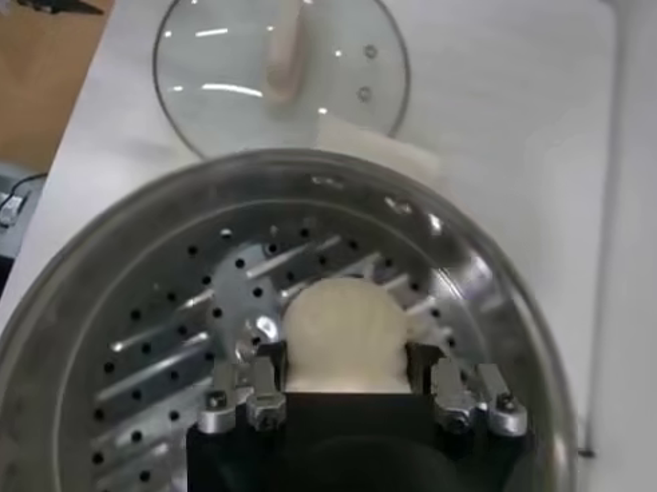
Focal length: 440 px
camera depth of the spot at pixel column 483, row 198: 48.4 cm
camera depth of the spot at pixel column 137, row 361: 28.0 cm
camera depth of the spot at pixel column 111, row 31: 48.5 cm
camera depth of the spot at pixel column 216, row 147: 46.1 cm
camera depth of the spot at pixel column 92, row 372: 27.4 cm
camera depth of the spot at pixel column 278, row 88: 45.1 cm
